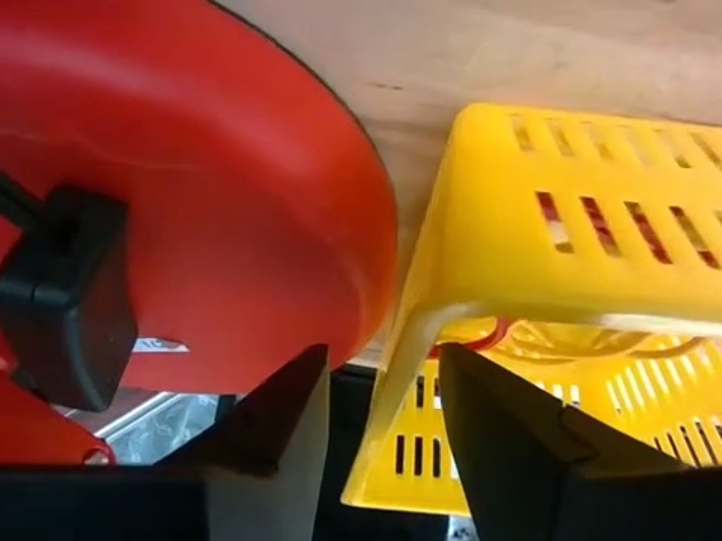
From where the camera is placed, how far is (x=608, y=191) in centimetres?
7.9

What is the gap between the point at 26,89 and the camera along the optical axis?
0.072 meters

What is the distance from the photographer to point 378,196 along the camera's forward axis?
0.109m

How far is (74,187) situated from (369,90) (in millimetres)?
60

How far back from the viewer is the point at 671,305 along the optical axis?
62mm

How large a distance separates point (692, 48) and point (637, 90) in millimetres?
10

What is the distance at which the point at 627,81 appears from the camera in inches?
3.77

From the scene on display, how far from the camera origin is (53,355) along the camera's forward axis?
0.092 m

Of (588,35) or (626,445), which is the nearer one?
(626,445)

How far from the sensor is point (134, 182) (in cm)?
8.7

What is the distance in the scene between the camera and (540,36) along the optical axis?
0.294 feet

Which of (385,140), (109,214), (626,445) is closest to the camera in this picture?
(626,445)

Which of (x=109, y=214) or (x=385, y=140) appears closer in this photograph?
(x=109, y=214)

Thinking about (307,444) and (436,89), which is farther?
(436,89)

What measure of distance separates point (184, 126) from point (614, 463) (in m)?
0.079

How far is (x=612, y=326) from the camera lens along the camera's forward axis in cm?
6.2

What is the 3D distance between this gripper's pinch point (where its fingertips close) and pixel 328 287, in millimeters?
21

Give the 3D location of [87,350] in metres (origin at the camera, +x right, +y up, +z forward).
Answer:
(-0.055, -0.016, 0.095)

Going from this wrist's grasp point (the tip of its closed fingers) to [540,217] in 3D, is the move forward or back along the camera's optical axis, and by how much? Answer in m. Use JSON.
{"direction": "back", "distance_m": 0.038}

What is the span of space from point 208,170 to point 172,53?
1.9 cm

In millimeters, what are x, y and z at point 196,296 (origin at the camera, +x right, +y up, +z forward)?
(-41, -7, 119)

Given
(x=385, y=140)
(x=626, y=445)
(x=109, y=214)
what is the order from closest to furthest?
(x=626, y=445), (x=109, y=214), (x=385, y=140)

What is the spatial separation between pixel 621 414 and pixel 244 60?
182 millimetres

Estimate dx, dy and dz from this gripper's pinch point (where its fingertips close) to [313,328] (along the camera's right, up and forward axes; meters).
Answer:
(-0.019, 0.005, 0.020)

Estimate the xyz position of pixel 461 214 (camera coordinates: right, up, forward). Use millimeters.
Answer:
(14, 8, 72)

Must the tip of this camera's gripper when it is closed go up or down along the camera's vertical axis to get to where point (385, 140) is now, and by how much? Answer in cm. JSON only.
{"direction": "up", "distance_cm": 4.9}

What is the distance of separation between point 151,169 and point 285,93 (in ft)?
0.090
